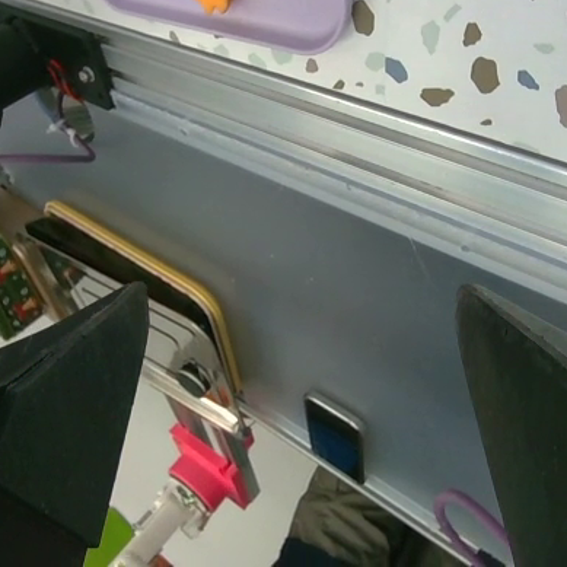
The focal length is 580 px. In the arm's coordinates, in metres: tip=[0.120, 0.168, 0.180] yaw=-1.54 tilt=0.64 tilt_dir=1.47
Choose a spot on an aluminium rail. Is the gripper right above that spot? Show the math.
Aluminium rail: pixel (440, 174)
Where the gripper would land: (542, 36)
Error right in the image ~ -0.031 m
Error up in the image ~ -0.094 m
Image right, in the arm's axes = (cos(yaw), sin(yaw)) = (cos(-1.54), sin(-1.54)) = (0.031, -1.000)
Image up, in the arm's axes = (-sin(yaw), cos(yaw)) = (1.000, 0.031)
Move = error right * image right + error up * image up = -0.031 * (0.031, -1.000) + (-0.094) * (1.000, 0.031) = (-0.095, 0.028) m
New position = tip + move = (0.120, 0.168) + (-0.095, 0.028) = (0.025, 0.196) m
Distance to move = sqrt((-0.095)**2 + 0.028**2) = 0.099 m
Lined up (within 0.02 m)? 0.099 >= 0.02, so no
